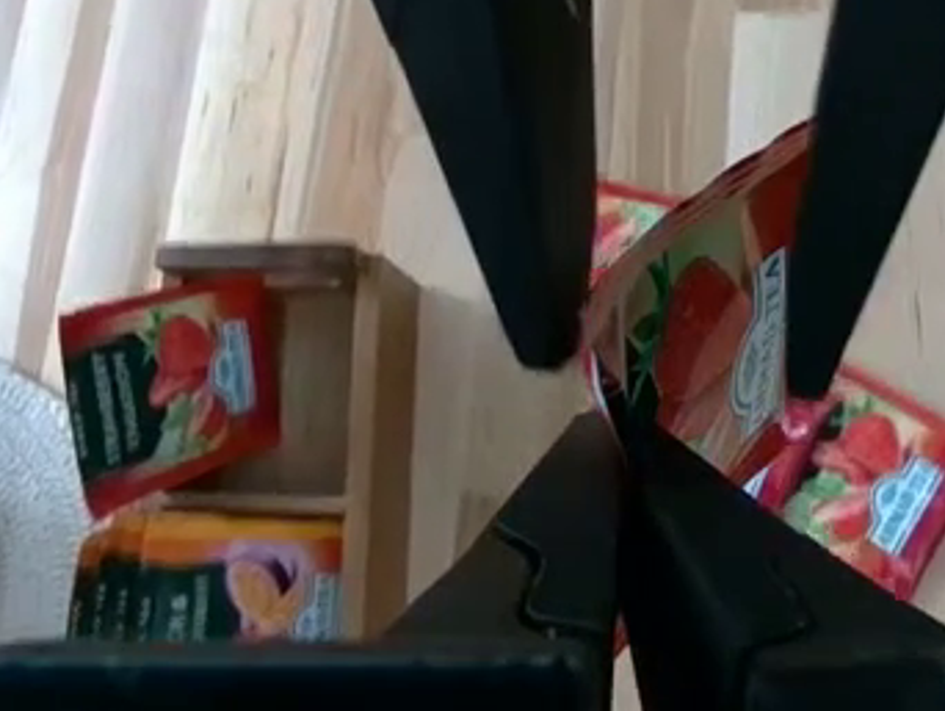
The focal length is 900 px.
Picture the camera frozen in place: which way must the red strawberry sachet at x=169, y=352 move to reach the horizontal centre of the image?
right
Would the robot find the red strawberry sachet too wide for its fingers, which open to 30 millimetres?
yes
